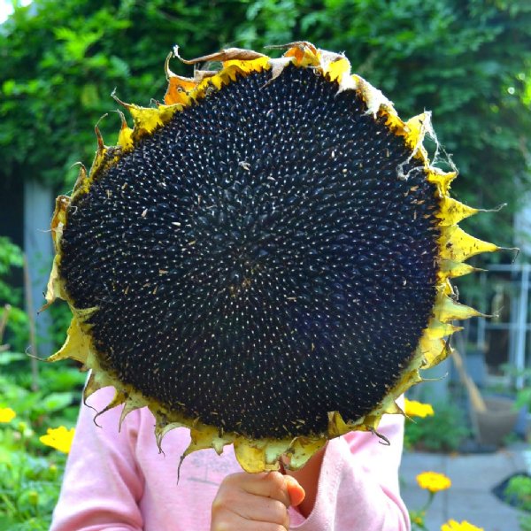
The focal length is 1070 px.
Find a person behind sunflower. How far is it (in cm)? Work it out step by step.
Pixel: (220, 483)
Edges: (66, 475), (398, 488)
Size in pixels = √((398 - 66)² + (488 - 475)²) = 332 px
Actual size ≈ 27.0 cm
Depth = focal length × actual size / size in pixels = 1070 × 27.0 / 332 = 87.0 cm
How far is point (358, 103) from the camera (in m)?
0.667
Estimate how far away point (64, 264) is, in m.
0.686
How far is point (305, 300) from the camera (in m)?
0.639
